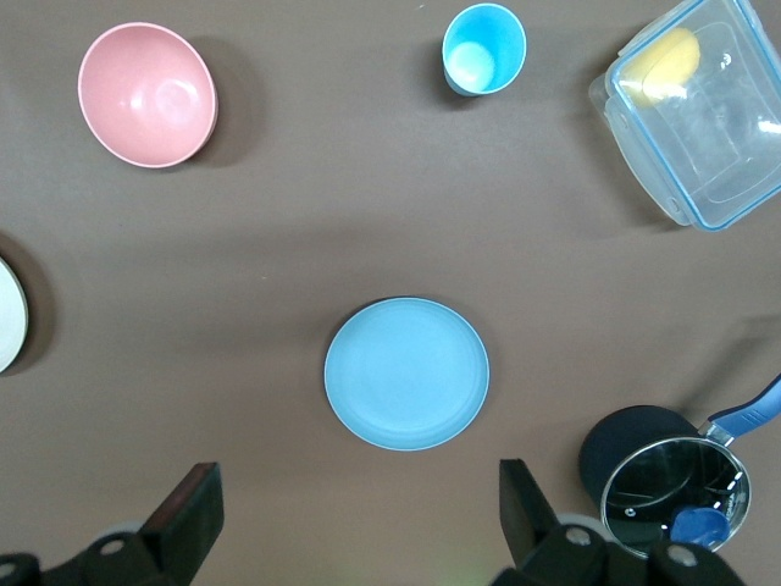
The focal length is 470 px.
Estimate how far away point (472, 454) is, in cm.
61.9
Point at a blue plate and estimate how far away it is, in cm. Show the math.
Position in the image: (405, 360)
Edges: (325, 374), (488, 374)
Span in pixels = 488 - 325 = 163 px
Actual span ≈ 19.9 cm
Distance from the camera = focal length * actual span / span in pixels = 470 * 19.9 / 163 = 57.4 cm
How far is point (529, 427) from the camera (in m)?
0.61
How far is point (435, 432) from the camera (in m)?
0.60
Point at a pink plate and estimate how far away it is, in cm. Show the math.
Position in the image: (148, 94)
Edges: (101, 141), (193, 48)
Span in pixels = sqrt((193 - 101)^2 + (141 - 48)^2) = 131 px
Actual span ≈ 13.7 cm
Distance from the camera = focal length * actual span / span in pixels = 470 * 13.7 / 131 = 49.2 cm
